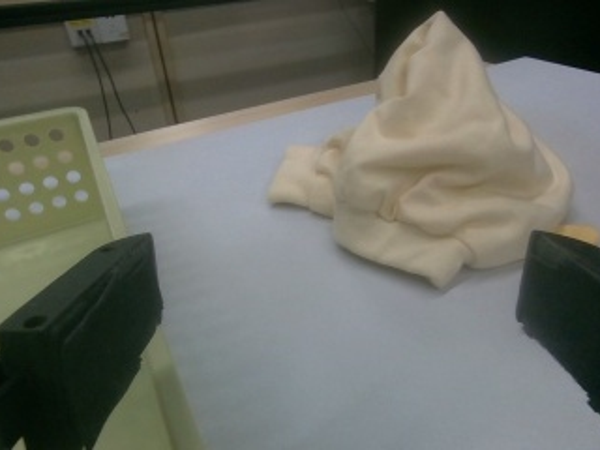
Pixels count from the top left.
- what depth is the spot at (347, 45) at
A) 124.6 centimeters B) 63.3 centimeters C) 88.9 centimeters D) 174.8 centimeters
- D
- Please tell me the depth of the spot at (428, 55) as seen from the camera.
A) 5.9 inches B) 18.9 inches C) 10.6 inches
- C
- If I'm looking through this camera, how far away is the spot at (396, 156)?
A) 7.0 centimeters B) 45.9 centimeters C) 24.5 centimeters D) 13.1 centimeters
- C
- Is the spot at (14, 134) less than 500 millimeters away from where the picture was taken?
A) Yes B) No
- A
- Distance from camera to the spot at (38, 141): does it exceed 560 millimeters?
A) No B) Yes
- A
